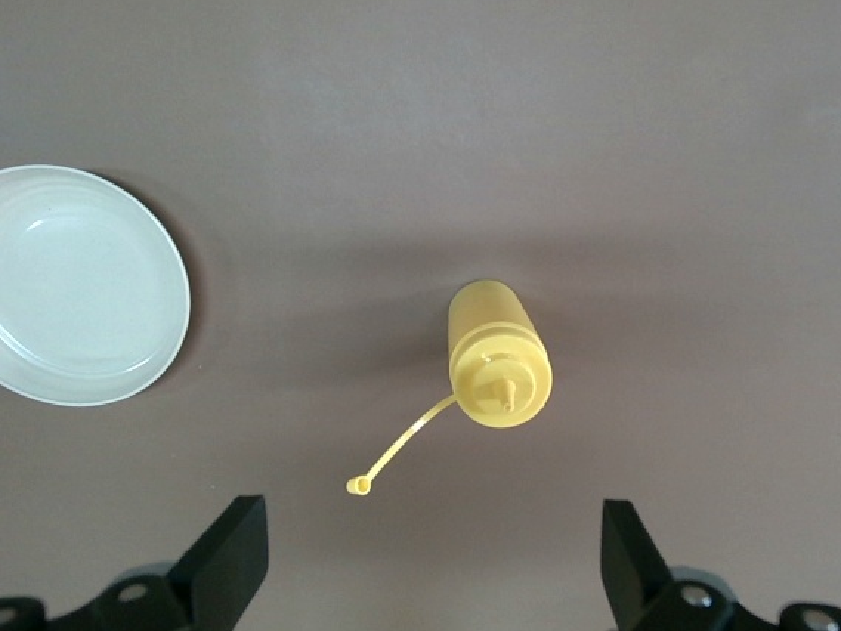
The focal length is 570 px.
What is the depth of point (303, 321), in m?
0.499
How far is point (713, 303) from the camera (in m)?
0.518
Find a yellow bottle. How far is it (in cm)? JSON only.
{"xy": [500, 368], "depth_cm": 33.8}
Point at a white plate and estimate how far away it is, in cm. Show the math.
Pixel: (93, 277)
Edges: (95, 176), (95, 404)
Span in pixels = 404 − 176 = 228 px
Physical span ≈ 19.1 cm
Depth = focal length × physical span / span in pixels = 570 × 19.1 / 228 = 47.8 cm
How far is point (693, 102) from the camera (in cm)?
47.4
